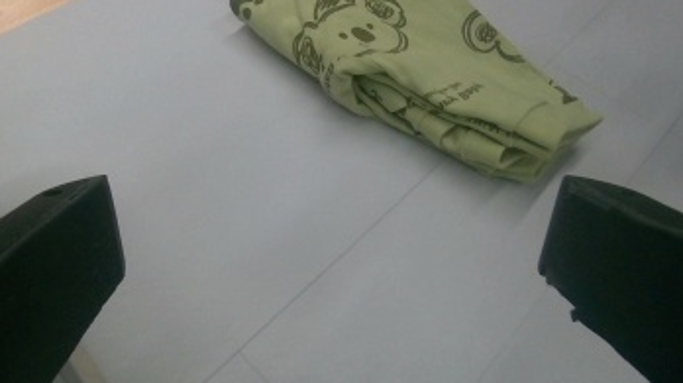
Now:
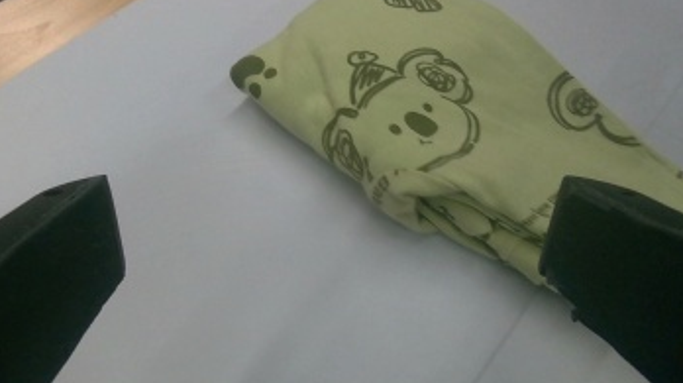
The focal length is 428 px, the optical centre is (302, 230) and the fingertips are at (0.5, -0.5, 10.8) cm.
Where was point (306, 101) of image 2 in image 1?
[283, 19]
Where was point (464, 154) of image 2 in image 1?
[390, 52]
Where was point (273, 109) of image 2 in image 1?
[259, 27]
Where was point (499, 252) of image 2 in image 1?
[413, 124]
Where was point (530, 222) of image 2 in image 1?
[430, 95]
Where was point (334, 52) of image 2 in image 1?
out of view
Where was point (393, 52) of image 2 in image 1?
out of view
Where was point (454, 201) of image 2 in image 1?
[380, 83]
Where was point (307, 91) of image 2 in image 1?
[284, 12]
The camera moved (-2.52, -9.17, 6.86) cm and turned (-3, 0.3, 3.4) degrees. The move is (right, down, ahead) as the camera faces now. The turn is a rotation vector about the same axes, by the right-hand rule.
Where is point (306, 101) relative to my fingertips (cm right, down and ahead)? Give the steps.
Same point in image 1: (283, 19)
Lens distortion: small
Without the rotation = (283, 19) rotated by (3, -0.3, -3.4) degrees = (267, -8)
Shift in y = -8 - 101 = -109 px
Pixels from centre = -8 - 230 = -238 px
Depth = (focal length · move down - pixels from centre · move ahead) / shift = (428 · (-9.17) - (-238) · 6.86) / (-109) = (-3924.76 - (-1632.68)) / (-109) = -2292.08 / (-109) = 21.0 cm
Right of the camera = (x - centre x) · depth / focal length = (306 - 302) · 21.0 / 428 = 0.2 cm
Down from the camera = (y - centre y) · depth / focal length = (101 - 230) · 21.0 / 428 = -6.3 cm
Offset = (right, down, depth) - fingertips = (0.2, -6.3, 21.0) - (0.5, -0.5, 10.8) = (-0.3, -5.8, 10.2) cm
If I closed now, would that point be between the fingertips? no
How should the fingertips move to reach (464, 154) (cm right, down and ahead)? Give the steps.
Same point in image 1: (390, 52)
Lens distortion: small
Without the rotation = (390, 52) rotated by (3, -0.3, -3.4) degrees = (378, 20)
Shift in y = 20 - 154 = -134 px
Pixels from centre = 20 - 230 = -210 px
Depth = (focal length · move down - pixels from centre · move ahead) / shift = (428 · (-9.17) - (-210) · 6.86) / (-134) = (-3924.76 - (-1440.6)) / (-134) = -2484.16 / (-134) = 18.5 cm
Right of the camera = (x - centre x) · depth / focal length = (464 - 302) · 18.5 / 428 = 7.0 cm
Down from the camera = (y - centre y) · depth / focal length = (154 - 230) · 18.5 / 428 = -3.3 cm
Offset = (right, down, depth) - fingertips = (7.0, -3.3, 18.5) - (0.5, -0.5, 10.8) = (6.5, -2.8, 7.7) cm
If I closed now, would that point be between the fingertips? no
